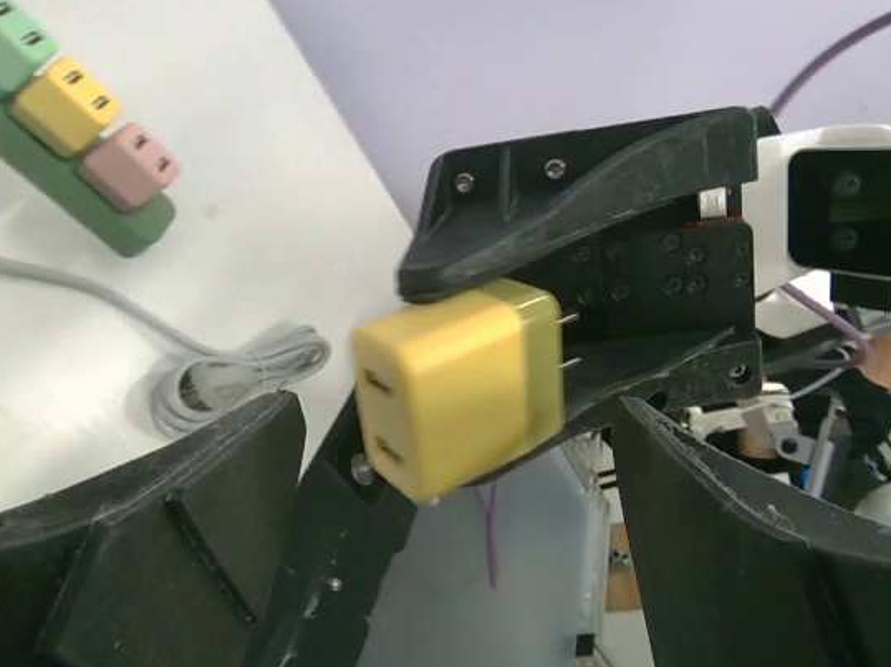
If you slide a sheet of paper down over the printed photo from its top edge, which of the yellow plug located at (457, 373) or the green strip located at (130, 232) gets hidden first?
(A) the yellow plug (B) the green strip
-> (B) the green strip
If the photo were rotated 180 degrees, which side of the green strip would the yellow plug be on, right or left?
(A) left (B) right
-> (A) left
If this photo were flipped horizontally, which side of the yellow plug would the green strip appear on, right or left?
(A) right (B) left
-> (A) right
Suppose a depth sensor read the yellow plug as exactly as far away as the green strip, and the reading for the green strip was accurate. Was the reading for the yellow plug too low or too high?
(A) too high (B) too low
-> (A) too high
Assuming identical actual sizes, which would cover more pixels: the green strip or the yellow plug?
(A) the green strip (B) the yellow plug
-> (B) the yellow plug
